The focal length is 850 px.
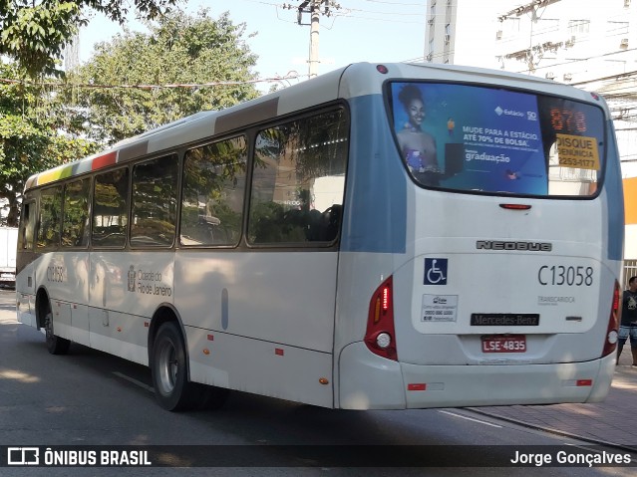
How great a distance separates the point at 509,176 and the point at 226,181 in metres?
2.83

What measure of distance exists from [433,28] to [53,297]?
41.6 metres

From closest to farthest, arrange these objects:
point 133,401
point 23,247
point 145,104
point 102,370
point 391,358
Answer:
point 391,358, point 133,401, point 102,370, point 23,247, point 145,104

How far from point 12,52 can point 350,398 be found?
7865 mm

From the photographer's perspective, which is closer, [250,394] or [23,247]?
[250,394]

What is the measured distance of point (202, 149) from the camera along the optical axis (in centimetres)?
870

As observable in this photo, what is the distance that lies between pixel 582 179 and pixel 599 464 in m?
2.53

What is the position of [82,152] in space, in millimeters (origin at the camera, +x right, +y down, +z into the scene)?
(-9462, -3434, 34037)

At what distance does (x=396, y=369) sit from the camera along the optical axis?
237 inches

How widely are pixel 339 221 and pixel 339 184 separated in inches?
11.2

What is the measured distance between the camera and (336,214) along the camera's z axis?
20.7 feet

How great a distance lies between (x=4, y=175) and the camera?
3152cm

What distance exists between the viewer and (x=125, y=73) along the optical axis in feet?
119

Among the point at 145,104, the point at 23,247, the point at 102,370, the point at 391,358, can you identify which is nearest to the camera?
the point at 391,358

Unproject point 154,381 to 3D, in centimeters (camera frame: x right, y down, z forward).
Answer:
(-182, 159, 938)

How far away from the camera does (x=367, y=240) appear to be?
606 centimetres

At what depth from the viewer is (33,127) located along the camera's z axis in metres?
30.8

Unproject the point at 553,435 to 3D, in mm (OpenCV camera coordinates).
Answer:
(2464, 2067, 8897)

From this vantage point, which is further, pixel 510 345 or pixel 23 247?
pixel 23 247

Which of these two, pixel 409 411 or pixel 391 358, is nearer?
pixel 391 358

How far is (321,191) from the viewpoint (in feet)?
21.5

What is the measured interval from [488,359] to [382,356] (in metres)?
0.88

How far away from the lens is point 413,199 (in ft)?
20.1
